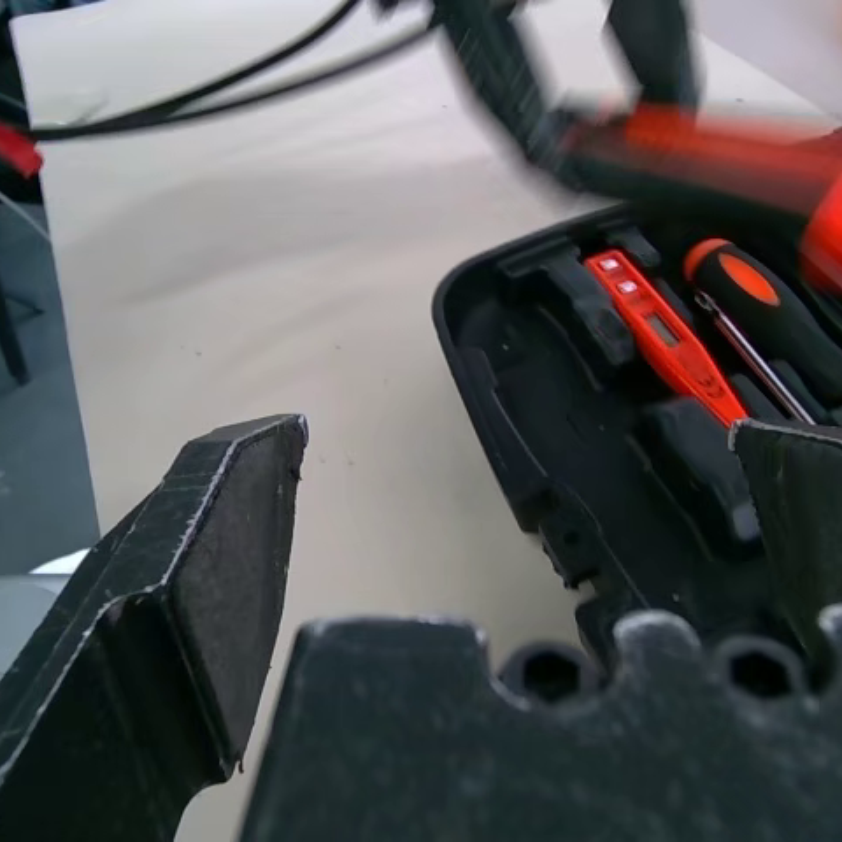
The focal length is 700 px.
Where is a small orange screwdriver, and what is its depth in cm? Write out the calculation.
Position in the image: (649, 323)
Opposite edges: (642, 355), (684, 324)
Size in pixels = √((684 − 642)² + (355 − 324)²) = 52 px
Actual size ≈ 1.9 cm
Depth = focal length × actual size ÷ size in pixels = 700 × 1.9 ÷ 52 = 25.6 cm
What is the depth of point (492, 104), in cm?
18.9
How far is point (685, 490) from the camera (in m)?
0.214
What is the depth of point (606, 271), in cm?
26.6
